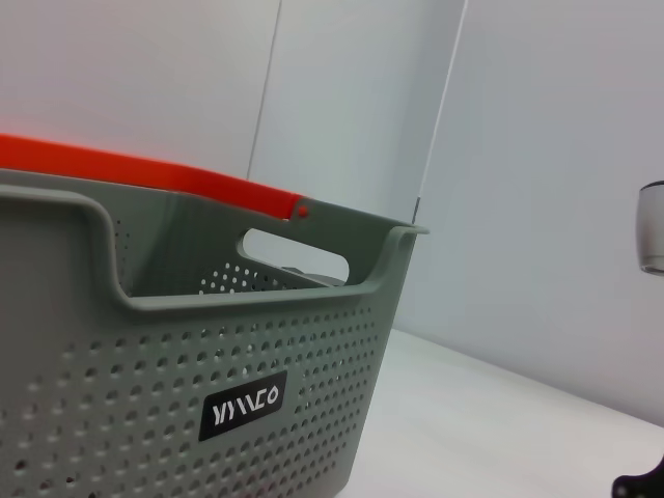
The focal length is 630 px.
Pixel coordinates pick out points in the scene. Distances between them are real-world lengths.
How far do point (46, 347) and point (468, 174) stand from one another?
0.777m

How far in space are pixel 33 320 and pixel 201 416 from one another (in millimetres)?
97

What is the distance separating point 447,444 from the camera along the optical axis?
580 mm

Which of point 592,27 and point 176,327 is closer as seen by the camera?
point 176,327

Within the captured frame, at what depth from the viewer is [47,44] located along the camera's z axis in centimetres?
44.9

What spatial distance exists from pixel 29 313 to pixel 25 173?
0.946 feet

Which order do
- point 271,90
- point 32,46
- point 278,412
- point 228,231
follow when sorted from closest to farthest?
1. point 278,412
2. point 32,46
3. point 228,231
4. point 271,90

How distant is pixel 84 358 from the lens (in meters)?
0.223

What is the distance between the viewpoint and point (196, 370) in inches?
10.51

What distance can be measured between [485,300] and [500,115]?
26.2 centimetres

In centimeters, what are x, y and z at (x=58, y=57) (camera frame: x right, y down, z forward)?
(-19.2, -14.1, 45.8)

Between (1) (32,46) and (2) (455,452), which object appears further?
(2) (455,452)

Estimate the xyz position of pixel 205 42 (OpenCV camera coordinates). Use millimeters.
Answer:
(-104, -185, 555)

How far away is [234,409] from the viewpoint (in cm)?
29.4

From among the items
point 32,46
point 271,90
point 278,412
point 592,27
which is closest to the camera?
point 278,412

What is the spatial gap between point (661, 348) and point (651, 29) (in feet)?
1.306

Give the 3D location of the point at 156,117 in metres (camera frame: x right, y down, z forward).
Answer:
(-0.143, -0.115, 0.535)

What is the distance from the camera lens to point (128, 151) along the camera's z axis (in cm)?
52.2

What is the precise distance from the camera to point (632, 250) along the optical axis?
813mm

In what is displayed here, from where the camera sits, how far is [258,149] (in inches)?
25.29

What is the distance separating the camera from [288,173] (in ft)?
2.264

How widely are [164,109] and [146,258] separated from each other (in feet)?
0.422
